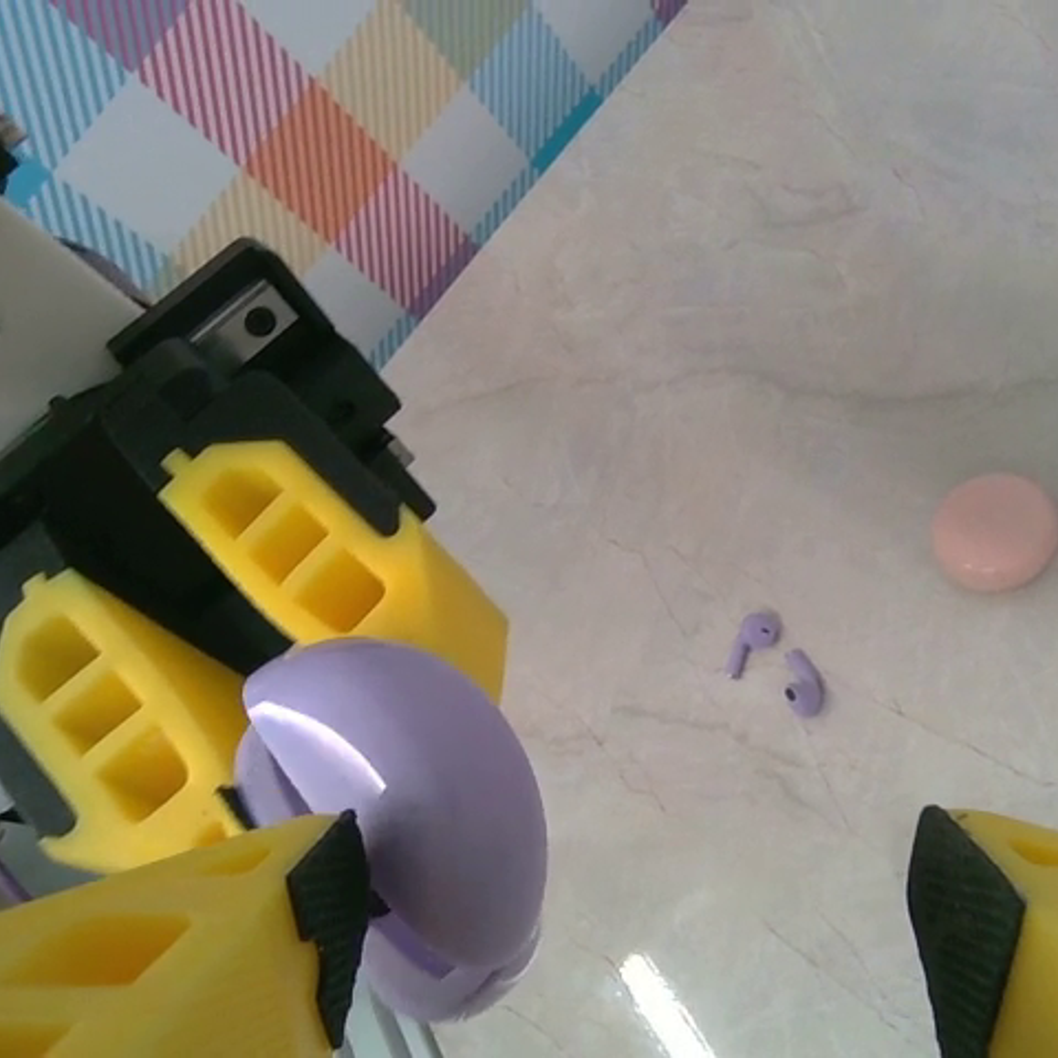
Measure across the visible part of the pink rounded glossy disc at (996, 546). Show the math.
Physical size ≈ 4.8 cm
Endpoints: (996, 474), (996, 589)
Size in the image = 589 - 474 = 115 px
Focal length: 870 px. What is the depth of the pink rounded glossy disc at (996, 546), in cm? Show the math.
Depth = focal length × physical size / size in the image = 870 × 4.8 / 115 = 36.3 cm
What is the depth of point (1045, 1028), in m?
0.07
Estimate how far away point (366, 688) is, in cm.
10.2
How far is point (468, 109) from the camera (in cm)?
72.3
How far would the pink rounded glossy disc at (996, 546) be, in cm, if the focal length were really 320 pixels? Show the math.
Depth = focal length × physical size / size in the image = 320 × 4.8 / 115 = 13.4 cm
